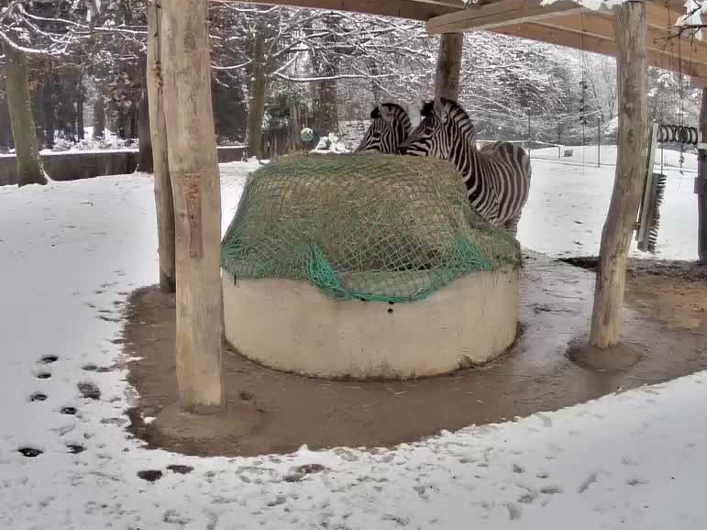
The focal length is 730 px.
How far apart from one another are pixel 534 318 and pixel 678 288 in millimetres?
2298

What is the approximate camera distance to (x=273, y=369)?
18.3 feet

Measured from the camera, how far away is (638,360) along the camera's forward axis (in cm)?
599

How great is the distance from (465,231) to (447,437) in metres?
1.90

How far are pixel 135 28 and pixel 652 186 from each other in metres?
9.80

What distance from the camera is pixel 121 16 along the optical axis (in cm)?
1587

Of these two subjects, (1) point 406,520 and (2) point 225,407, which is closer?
(1) point 406,520

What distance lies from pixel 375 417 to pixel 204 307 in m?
1.31

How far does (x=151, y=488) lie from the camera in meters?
3.66

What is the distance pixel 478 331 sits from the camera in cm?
578

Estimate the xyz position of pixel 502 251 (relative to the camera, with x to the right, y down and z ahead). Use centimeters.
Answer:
(120, -11, 604)

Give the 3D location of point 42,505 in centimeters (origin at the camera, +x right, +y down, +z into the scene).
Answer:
(-148, 115, 343)

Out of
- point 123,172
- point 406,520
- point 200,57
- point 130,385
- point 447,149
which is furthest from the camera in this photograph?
point 123,172

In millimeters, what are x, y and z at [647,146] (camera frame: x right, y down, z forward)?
(2289, -929, 5869)

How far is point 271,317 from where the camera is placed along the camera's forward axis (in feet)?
18.2

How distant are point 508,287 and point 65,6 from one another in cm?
1435

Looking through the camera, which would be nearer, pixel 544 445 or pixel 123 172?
pixel 544 445

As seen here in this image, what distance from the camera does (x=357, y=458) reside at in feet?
13.4

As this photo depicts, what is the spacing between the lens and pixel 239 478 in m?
3.81

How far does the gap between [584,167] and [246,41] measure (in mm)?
10021

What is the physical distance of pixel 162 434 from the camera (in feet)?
14.2

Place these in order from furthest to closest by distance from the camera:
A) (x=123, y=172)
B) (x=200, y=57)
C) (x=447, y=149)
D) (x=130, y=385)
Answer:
1. (x=123, y=172)
2. (x=447, y=149)
3. (x=130, y=385)
4. (x=200, y=57)

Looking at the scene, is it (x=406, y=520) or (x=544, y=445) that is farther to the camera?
(x=544, y=445)
